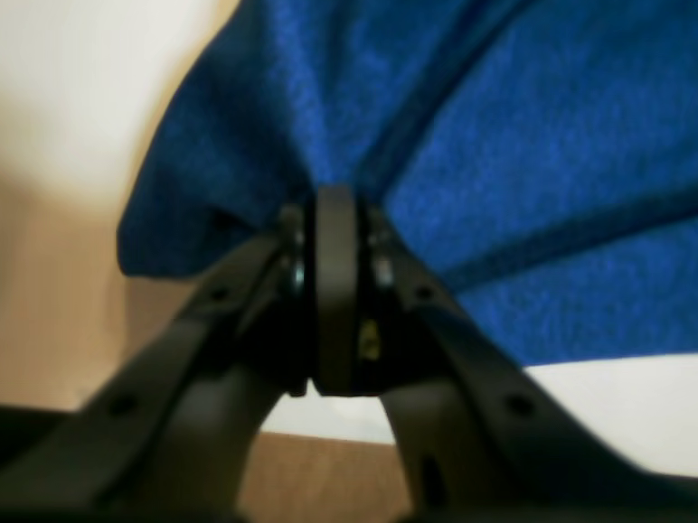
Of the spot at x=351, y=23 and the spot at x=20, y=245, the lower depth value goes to the spot at x=351, y=23.
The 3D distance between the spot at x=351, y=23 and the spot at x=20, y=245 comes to 14.1 cm.
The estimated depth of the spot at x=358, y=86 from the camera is 13.3 cm.
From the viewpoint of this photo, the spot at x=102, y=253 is 17.2 cm away.
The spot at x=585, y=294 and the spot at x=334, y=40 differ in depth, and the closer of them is the spot at x=334, y=40.
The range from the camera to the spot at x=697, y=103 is 14.1 cm.
